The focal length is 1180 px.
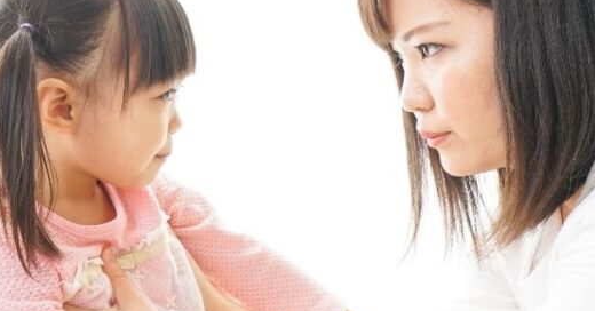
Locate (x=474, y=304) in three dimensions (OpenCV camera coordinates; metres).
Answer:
(0.23, 0.20, 1.54)

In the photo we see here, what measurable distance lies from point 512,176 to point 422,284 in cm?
86

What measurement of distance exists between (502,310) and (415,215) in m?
0.19

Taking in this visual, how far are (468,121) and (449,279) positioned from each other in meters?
0.90

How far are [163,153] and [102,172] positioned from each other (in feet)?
0.24

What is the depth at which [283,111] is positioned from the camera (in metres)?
2.06

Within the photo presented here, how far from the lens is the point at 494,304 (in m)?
1.53

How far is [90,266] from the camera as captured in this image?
1.31m

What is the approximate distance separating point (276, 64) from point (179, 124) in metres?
0.68

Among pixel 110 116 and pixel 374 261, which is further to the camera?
pixel 374 261

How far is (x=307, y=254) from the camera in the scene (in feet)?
6.82

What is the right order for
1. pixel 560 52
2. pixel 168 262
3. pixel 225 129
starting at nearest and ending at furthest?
1. pixel 560 52
2. pixel 168 262
3. pixel 225 129

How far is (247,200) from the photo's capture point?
80.5 inches

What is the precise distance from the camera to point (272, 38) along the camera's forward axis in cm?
203

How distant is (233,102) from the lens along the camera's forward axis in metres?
2.03

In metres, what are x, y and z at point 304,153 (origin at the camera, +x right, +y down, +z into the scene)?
(0.01, 0.00, 2.08)

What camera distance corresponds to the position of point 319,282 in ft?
5.20

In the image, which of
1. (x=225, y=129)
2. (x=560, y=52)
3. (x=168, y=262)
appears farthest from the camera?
(x=225, y=129)

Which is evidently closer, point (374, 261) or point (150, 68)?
point (150, 68)

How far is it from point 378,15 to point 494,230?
0.28 meters

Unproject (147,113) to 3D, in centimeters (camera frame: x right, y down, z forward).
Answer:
(-17, -5, 131)

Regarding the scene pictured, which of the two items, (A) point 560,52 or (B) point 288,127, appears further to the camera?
(B) point 288,127

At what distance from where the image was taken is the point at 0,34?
1.29m
